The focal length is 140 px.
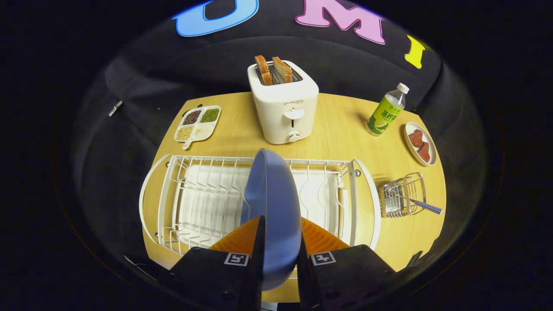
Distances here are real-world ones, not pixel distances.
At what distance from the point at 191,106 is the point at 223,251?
0.561 metres

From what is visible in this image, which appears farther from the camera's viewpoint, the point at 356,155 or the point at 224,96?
the point at 224,96

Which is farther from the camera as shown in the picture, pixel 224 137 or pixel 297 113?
pixel 224 137

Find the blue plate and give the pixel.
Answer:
[272, 203]

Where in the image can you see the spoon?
(425, 206)

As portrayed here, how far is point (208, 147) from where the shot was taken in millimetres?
347

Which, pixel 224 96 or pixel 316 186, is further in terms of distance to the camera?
pixel 224 96

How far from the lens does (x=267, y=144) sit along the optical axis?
35.1 centimetres

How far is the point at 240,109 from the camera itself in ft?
1.321

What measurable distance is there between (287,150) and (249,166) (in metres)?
0.102

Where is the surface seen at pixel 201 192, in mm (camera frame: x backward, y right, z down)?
(-288, -187, 84)

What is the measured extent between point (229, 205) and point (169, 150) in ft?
0.947

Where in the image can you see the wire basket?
(403, 194)

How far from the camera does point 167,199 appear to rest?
0.876ft

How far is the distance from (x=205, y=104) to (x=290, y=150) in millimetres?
364

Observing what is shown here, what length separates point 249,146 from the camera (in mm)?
347

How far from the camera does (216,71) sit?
383 mm

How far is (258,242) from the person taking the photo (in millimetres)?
85

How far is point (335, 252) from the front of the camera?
0.212 ft

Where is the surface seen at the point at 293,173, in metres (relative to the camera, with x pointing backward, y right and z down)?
(-0.310, 0.027, 0.031)

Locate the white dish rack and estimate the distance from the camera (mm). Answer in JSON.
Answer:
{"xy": [173, 203], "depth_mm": 267}
